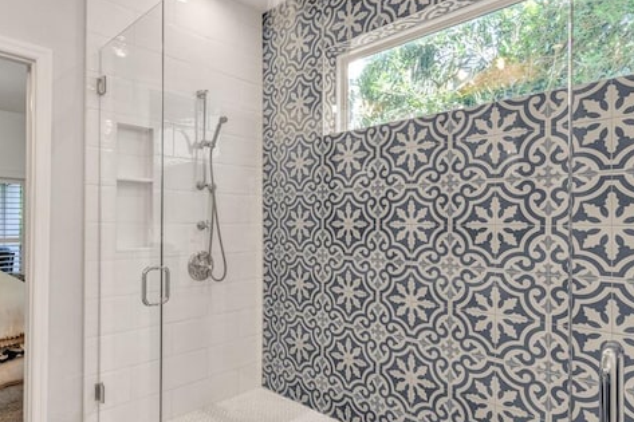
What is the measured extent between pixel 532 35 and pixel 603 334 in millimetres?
1146

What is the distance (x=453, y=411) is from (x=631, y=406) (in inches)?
28.6

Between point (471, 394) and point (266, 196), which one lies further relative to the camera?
point (266, 196)

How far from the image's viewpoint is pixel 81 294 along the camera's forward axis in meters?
1.94

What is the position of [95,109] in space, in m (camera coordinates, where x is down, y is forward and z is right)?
(-0.52, 2.02, -1.14)

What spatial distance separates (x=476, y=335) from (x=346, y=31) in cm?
163

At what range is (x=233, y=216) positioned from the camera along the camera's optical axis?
7.35 ft

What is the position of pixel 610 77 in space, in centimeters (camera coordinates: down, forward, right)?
(-41, 137, 88)

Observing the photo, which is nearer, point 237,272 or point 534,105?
point 534,105

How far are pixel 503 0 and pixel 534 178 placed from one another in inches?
30.3

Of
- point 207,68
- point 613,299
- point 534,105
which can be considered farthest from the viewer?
point 207,68

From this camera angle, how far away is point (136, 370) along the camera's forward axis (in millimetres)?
1986

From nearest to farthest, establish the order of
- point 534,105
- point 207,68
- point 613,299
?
point 613,299, point 534,105, point 207,68

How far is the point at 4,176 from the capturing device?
516cm

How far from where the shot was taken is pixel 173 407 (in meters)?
1.97

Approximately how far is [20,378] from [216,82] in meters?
2.75

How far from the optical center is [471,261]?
6.02ft

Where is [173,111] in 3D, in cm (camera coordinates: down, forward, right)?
(-49, 199, -71)

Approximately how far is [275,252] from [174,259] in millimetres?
619

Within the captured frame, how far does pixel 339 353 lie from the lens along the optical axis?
2.22 metres

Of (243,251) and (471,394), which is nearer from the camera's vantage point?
(471,394)

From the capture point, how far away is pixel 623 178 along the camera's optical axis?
141cm

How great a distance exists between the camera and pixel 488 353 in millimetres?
1776
